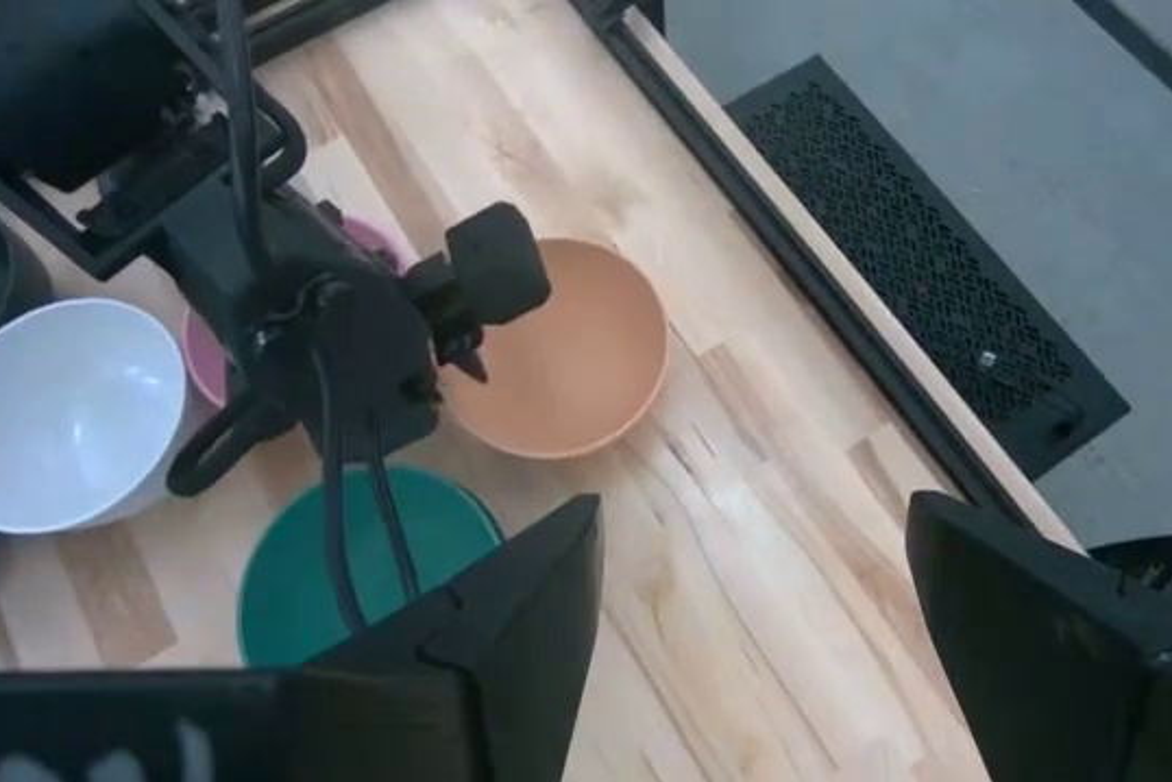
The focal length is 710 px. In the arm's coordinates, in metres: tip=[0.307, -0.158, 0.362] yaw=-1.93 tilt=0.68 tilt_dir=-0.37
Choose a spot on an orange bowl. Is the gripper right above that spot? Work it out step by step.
Orange bowl: pixel (554, 347)
Spot straight below the gripper: (700, 604)
Gap right in the picture ≈ -0.108 m
Gap up in the picture ≈ 0.179 m
Picture right, in the arm's axes = (cos(yaw), sin(yaw)) = (cos(-1.93), sin(-1.93)) = (-0.352, -0.936)
Picture up, in the arm's axes = (-sin(yaw), cos(yaw)) = (0.936, -0.352)
Move = gap right * picture right + gap up * picture up = -0.108 * (-0.352, -0.936) + 0.179 * (0.936, -0.352) = (0.206, 0.038) m
Target = tip + move = (0.307, -0.158) + (0.206, 0.038) = (0.513, -0.120) m
Distance to move = sqrt(0.206^2 + 0.038^2) = 0.209 m
Lined up (within 0.02 m)? 0.209 >= 0.02, so no
